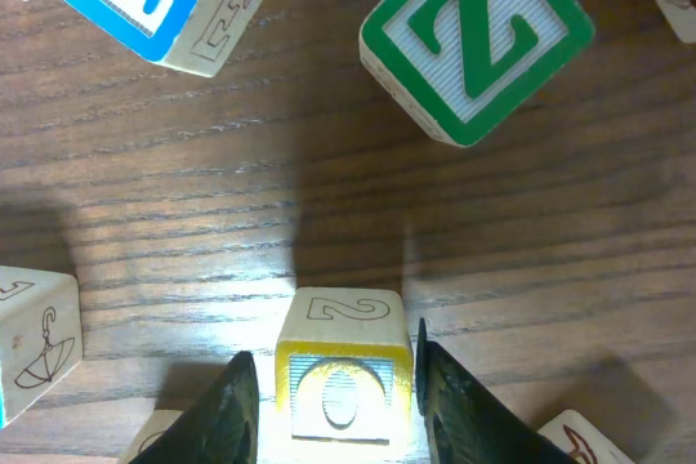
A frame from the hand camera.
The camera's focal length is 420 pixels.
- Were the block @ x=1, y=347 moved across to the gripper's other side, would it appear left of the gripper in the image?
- No
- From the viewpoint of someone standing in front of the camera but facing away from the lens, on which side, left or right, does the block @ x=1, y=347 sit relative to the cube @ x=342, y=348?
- Left
